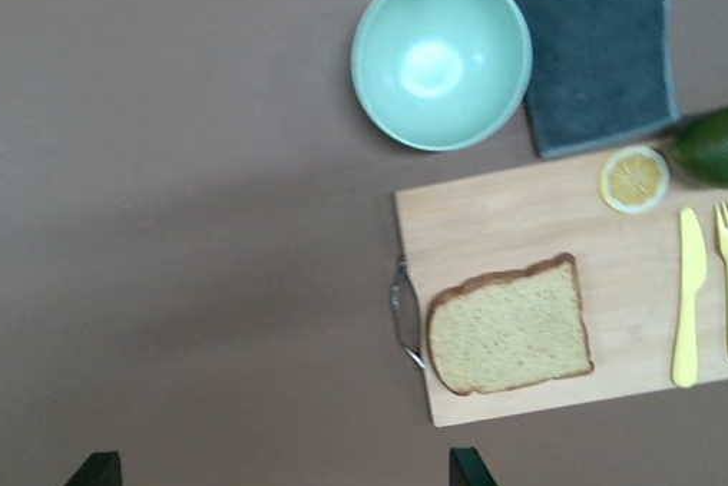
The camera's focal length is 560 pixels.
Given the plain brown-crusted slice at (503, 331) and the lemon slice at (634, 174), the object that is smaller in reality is the lemon slice.
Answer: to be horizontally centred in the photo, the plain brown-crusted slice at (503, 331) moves left.
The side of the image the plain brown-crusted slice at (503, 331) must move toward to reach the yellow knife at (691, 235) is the right.
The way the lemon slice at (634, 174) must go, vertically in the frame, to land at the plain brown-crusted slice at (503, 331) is down.
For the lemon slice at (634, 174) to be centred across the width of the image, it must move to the left.
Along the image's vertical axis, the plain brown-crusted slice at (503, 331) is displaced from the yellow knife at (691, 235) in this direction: down.
